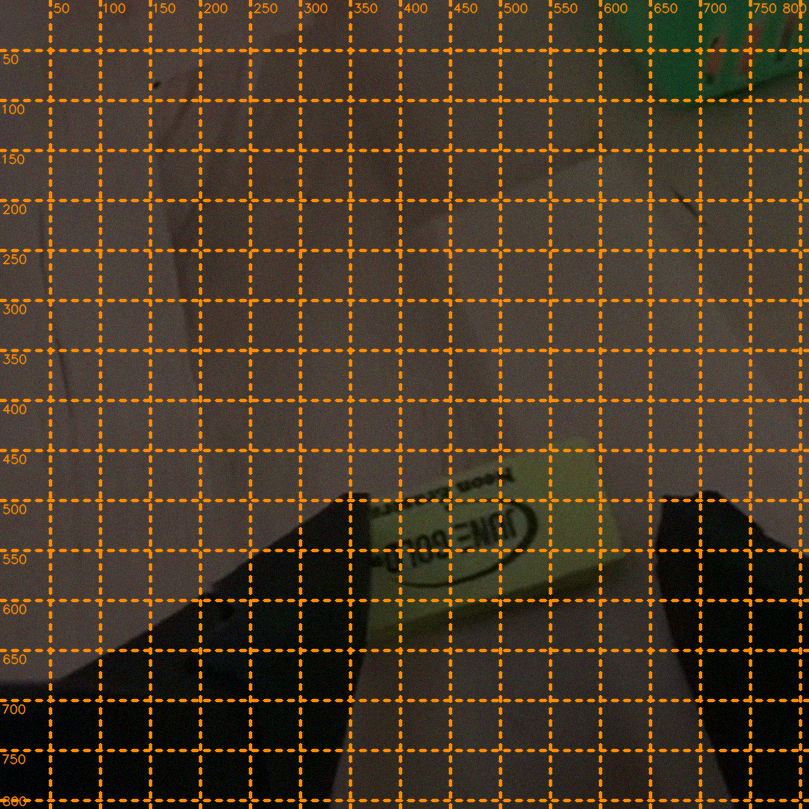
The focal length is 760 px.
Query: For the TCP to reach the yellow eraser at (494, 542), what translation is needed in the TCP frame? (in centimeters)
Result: Left: 0.5 cm / down: 0.4 cm / forward: 0.1 cm.
